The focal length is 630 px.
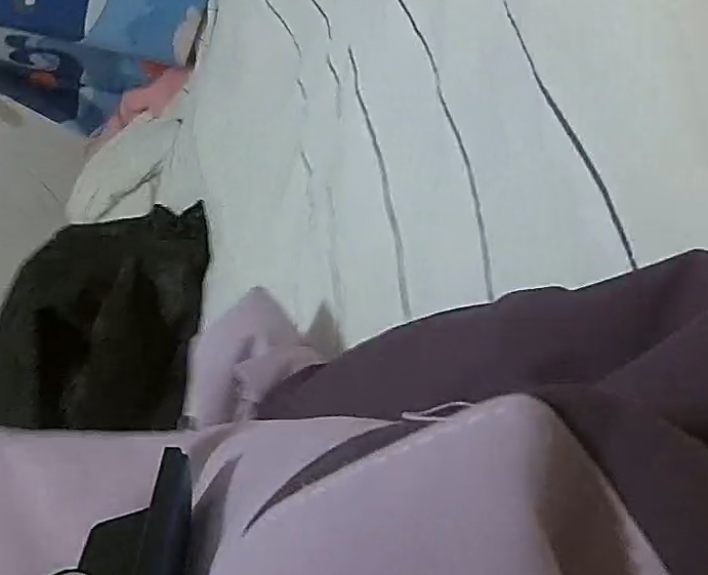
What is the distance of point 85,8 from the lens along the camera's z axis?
0.86m

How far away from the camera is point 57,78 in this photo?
3.441ft

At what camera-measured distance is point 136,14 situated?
876 mm

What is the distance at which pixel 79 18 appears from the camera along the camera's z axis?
86.8cm

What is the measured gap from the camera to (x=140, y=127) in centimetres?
97.7
